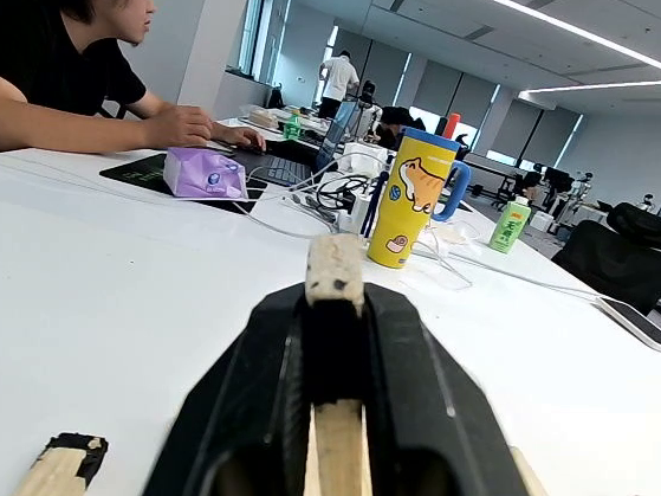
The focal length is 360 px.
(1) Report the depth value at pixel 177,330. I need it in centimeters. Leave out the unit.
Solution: 28.9
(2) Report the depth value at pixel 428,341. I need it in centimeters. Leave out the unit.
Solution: 6.5
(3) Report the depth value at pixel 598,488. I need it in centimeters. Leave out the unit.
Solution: 26.3
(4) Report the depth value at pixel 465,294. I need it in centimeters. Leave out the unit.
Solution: 56.0
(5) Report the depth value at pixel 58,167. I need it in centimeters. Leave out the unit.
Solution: 55.2
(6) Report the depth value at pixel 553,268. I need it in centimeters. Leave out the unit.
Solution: 91.2
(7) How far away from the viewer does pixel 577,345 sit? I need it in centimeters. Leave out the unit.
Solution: 50.7
